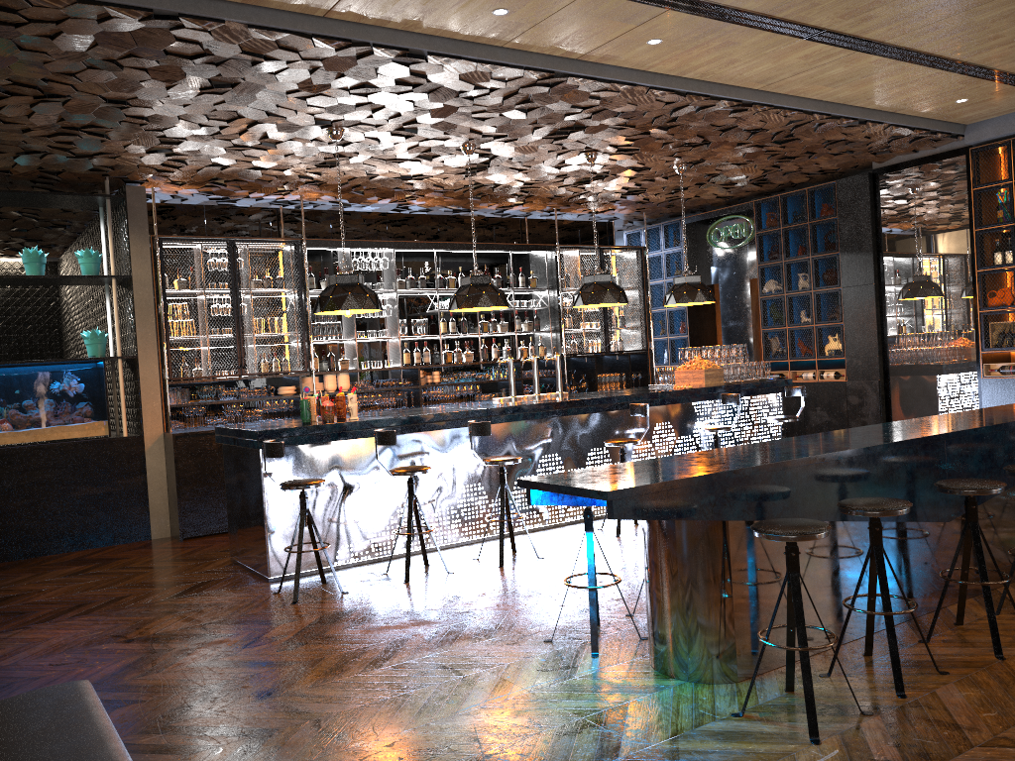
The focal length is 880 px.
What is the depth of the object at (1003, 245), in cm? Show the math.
Endpoints: (1005, 229), (1006, 264)
True size ≈ 36.8 cm
Size in the image = √((1006 − 1005)² + (264 − 229)²) = 35 px
Depth = focal length × true size ÷ size in the image = 880 × 36.8 ÷ 35 = 925.3 cm
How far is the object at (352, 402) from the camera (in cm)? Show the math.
Endpoints: (352, 387), (353, 420)
True size ≈ 27.1 cm
Size in the image = √((353 − 352)² + (420 − 387)²) = 33 px
Depth = focal length × true size ÷ size in the image = 880 × 27.1 ÷ 33 = 722.7 cm
